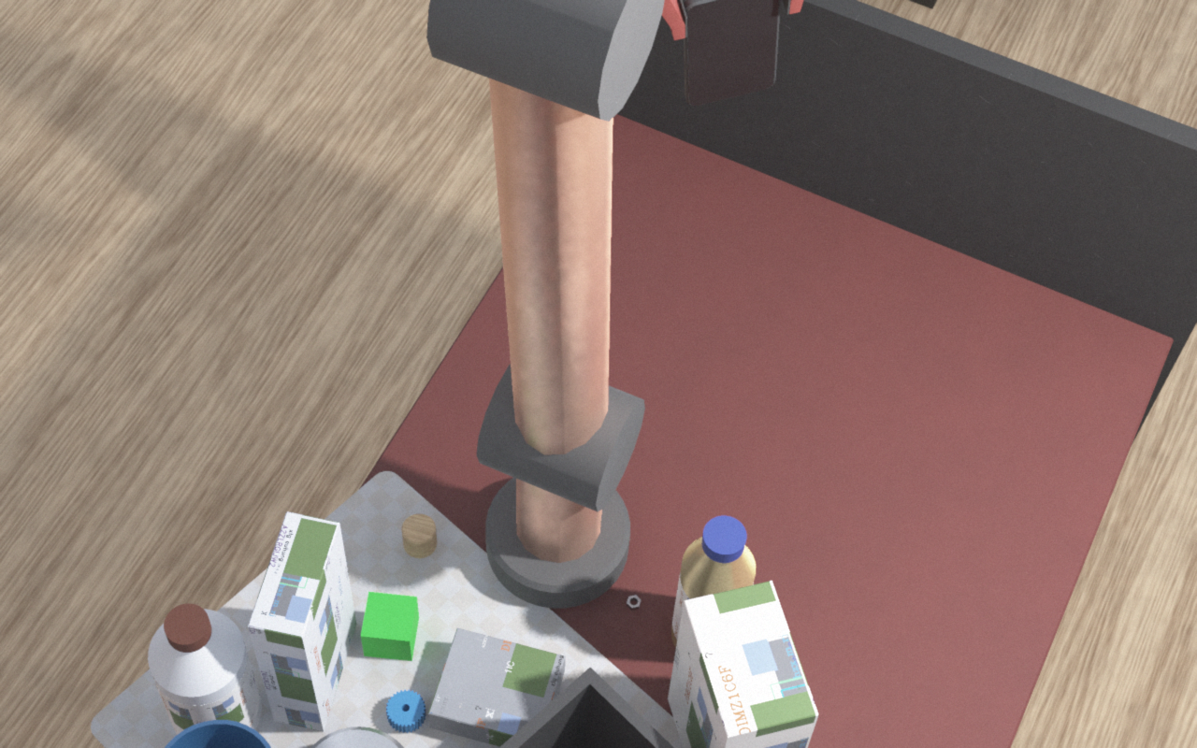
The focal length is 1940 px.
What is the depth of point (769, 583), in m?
1.300
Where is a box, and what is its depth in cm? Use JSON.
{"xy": [304, 621], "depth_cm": 127.8}
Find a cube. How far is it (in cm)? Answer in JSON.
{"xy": [390, 625], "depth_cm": 141.8}
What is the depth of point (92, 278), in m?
2.627
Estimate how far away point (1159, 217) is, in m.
1.518
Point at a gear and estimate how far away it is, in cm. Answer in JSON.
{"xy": [406, 712], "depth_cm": 140.7}
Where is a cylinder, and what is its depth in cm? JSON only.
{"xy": [419, 536], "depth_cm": 146.9}
